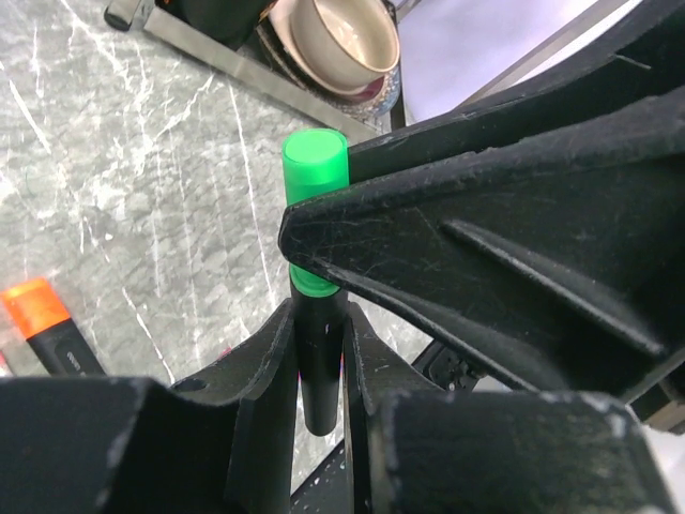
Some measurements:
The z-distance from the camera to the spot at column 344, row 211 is 3 inches.
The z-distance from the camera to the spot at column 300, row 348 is 5 inches.
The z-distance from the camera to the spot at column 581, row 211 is 3 inches.
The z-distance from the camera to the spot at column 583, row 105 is 4 inches.
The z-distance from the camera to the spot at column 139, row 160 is 14 inches.
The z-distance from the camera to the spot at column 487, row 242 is 3 inches.
